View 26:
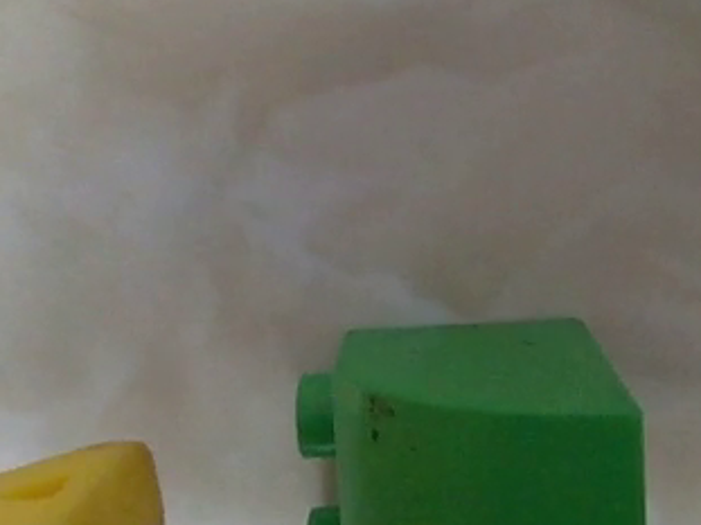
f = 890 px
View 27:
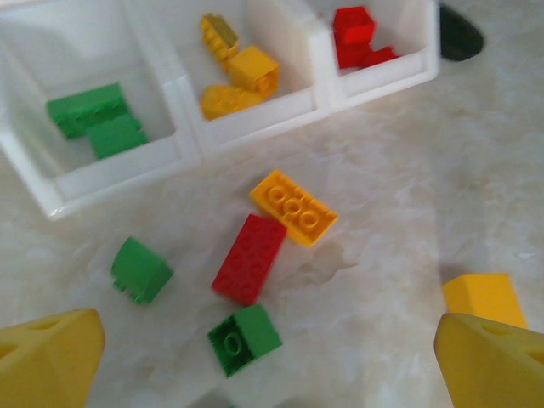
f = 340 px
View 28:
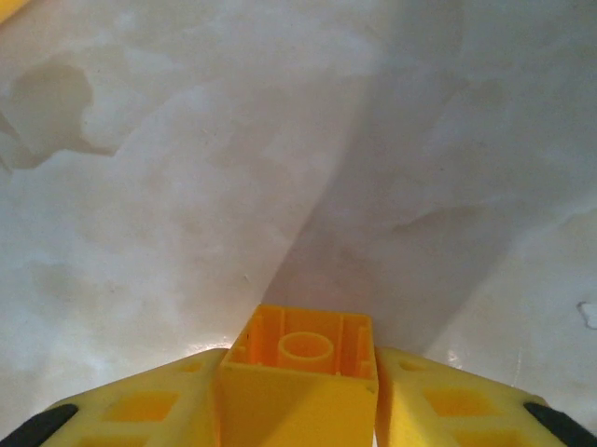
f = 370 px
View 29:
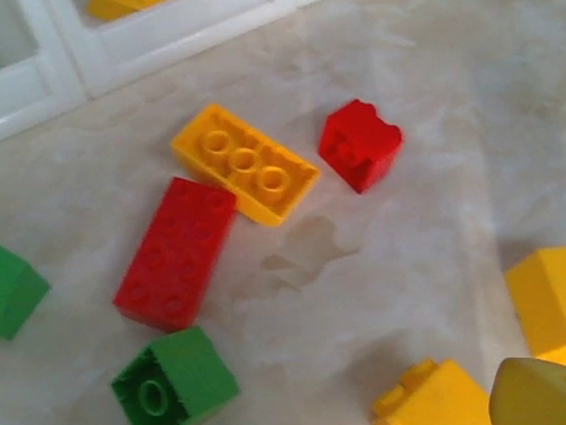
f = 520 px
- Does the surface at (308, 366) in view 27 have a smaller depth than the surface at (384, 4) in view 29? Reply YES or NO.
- YES
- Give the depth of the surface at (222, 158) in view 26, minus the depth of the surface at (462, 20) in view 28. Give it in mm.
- 23 mm
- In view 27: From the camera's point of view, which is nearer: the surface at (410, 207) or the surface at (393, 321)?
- the surface at (393, 321)
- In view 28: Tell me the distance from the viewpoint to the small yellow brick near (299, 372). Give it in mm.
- about 74 mm
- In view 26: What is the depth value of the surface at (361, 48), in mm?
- about 103 mm
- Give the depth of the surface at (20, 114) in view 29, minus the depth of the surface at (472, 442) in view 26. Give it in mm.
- 143 mm
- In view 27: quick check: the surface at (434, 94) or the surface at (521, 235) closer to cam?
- the surface at (521, 235)
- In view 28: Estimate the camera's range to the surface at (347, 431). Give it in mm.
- about 73 mm
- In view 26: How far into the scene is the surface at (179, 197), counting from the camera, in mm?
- about 108 mm
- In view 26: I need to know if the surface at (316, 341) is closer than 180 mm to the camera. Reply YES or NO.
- YES
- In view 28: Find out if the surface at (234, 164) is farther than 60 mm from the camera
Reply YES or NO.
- YES
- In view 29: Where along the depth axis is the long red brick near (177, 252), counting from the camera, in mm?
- about 216 mm
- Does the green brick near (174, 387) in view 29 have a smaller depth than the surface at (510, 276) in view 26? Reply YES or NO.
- NO
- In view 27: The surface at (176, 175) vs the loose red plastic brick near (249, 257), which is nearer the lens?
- the loose red plastic brick near (249, 257)
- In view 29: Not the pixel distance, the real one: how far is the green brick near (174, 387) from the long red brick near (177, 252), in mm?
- about 57 mm
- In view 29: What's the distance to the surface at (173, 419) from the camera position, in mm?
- about 190 mm
